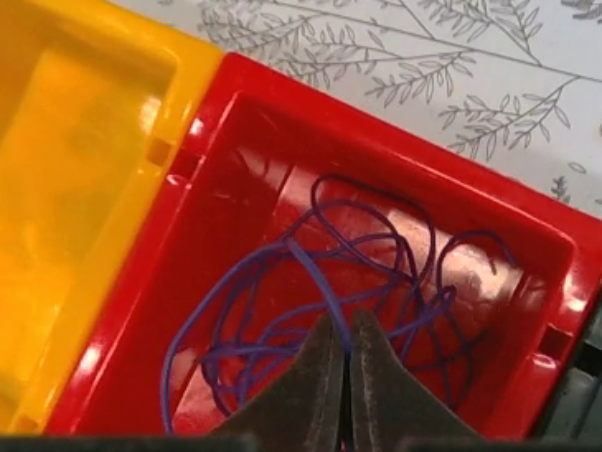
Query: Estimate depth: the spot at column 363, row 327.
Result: about 13.1 centimeters
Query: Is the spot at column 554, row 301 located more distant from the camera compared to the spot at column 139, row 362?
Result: no
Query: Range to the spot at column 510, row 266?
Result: about 23.3 centimeters
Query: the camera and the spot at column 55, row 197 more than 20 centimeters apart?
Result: yes
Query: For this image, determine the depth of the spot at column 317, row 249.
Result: about 25.1 centimeters
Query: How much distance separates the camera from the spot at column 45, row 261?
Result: about 27.7 centimeters
